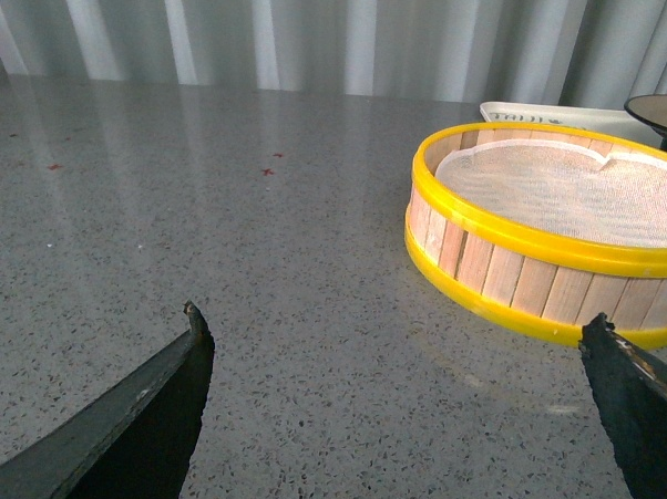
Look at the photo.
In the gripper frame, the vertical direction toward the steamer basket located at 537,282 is down.
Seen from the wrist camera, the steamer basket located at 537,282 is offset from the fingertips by 93 millimeters to the right.
